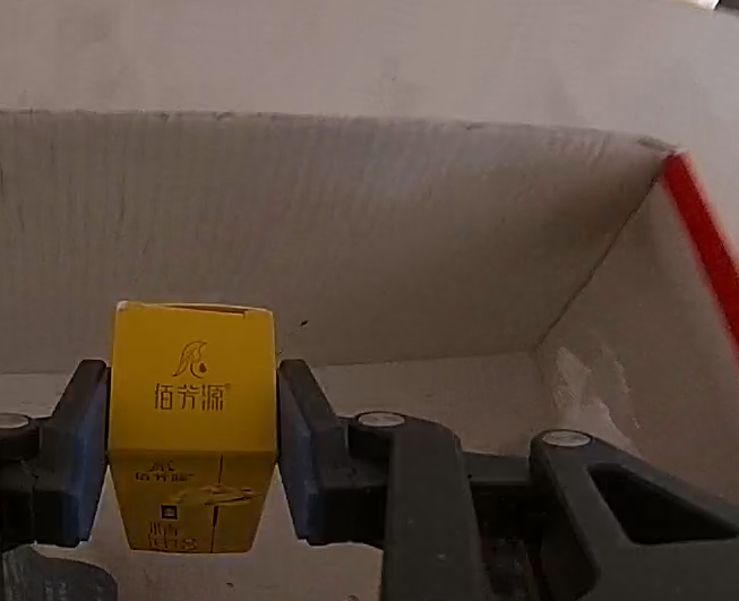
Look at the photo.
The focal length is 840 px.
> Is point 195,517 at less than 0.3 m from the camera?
Yes.
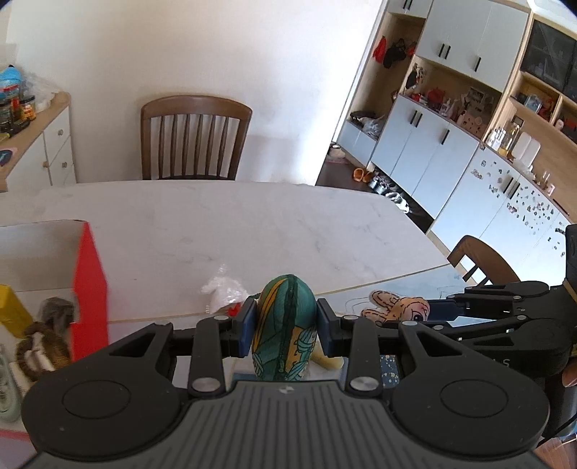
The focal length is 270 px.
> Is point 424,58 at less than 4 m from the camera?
Yes.
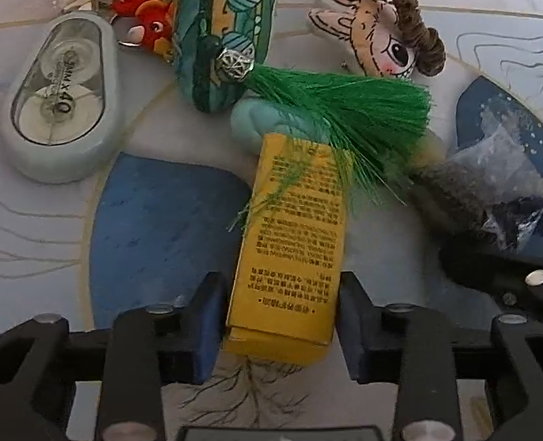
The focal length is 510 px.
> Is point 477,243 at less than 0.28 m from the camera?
Yes.
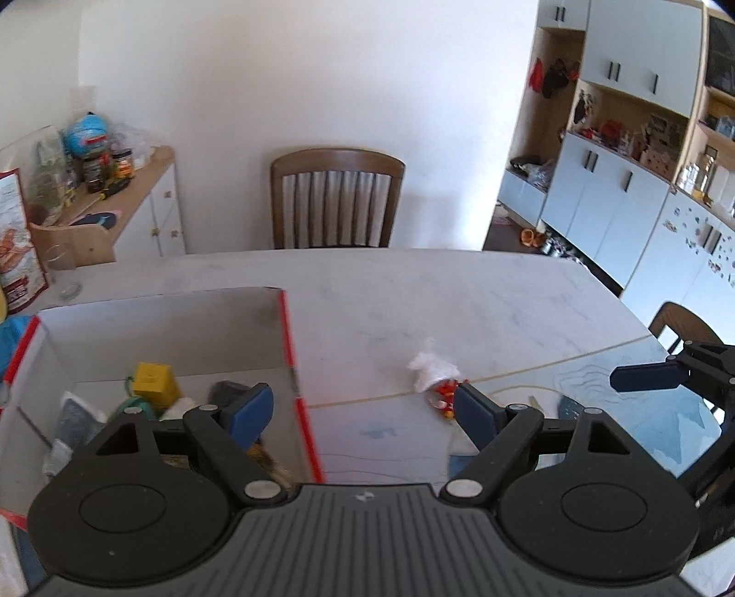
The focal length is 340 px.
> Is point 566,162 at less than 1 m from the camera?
No.
